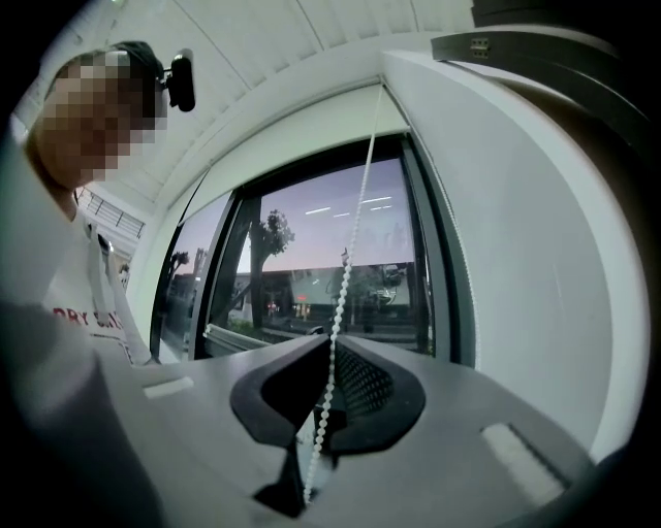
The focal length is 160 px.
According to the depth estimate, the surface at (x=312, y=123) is 64.8 cm from the camera.
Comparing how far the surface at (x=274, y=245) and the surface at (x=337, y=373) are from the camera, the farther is the surface at (x=274, y=245).
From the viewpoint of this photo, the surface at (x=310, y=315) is 43.9 cm away.
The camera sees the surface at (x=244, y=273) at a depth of 59.4 cm.
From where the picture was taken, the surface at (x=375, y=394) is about 6.3 cm away.
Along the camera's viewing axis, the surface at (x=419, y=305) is 33.5 cm out.
